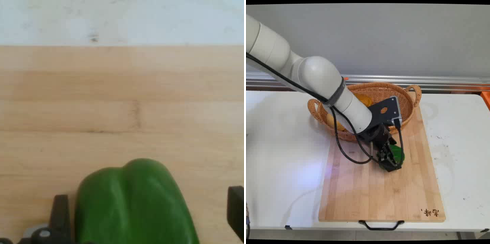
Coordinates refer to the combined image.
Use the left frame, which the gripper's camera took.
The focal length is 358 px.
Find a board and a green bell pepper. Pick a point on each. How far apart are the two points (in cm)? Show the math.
Board: pixel (69, 107), depth ≈ 26.4 cm
Green bell pepper: pixel (136, 208), depth ≈ 17.9 cm
Difference across the image ≈ 6.9 cm
Depth difference = 26.4 - 17.9 = 8.5 cm
Distance = √(difference across the image² + depth difference²) = √(6.9² + 8.5²) = 10.9 cm
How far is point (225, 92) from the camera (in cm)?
26.4
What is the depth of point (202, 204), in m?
0.24
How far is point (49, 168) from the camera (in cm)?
24.9
